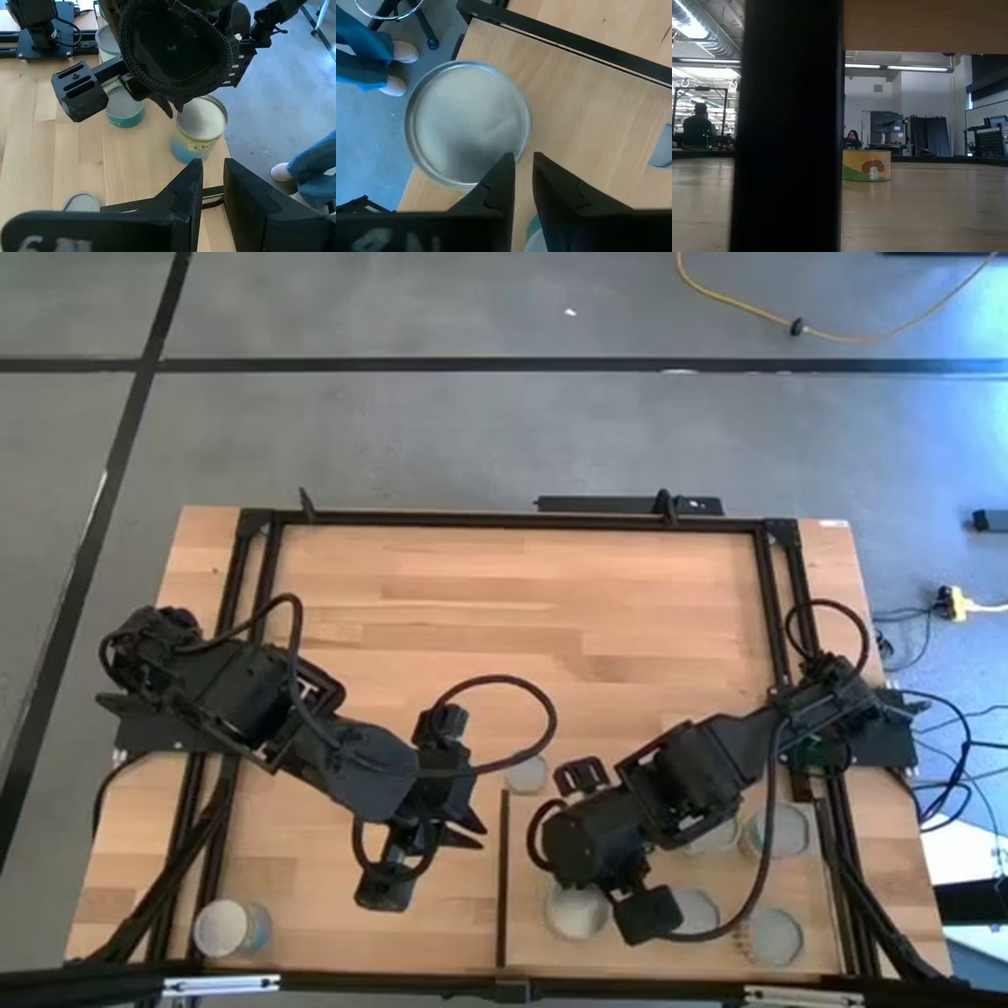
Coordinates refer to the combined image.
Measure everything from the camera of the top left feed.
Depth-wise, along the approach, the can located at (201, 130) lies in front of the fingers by 19 cm.
